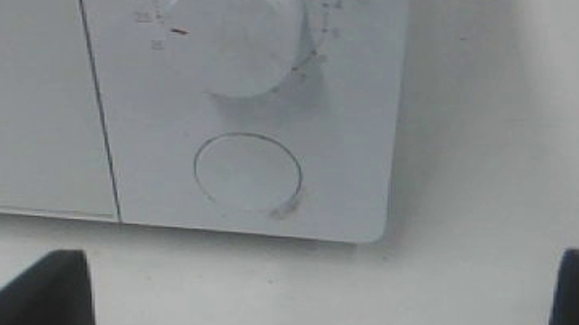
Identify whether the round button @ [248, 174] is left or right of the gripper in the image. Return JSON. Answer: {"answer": "left"}
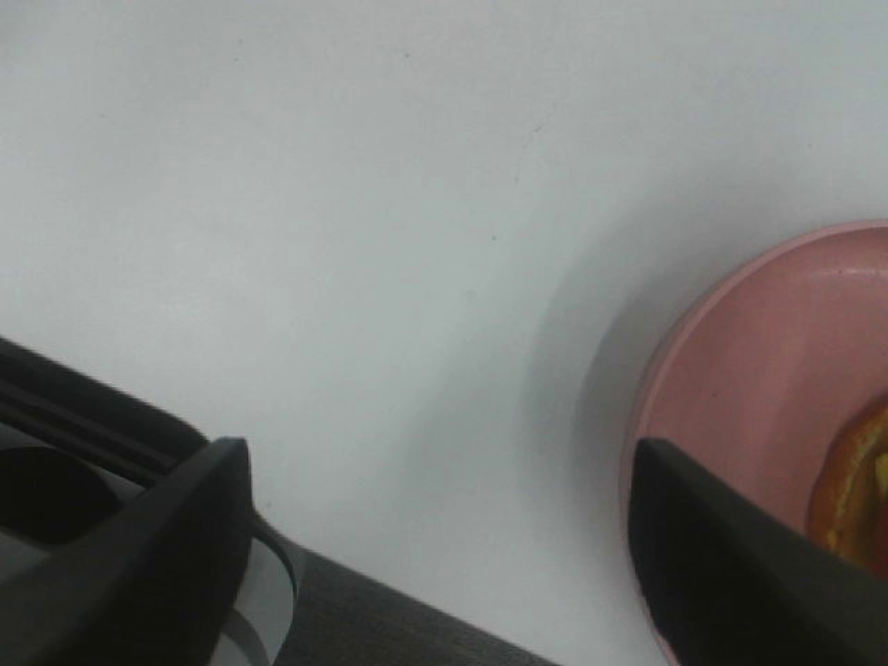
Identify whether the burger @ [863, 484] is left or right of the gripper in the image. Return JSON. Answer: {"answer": "right"}
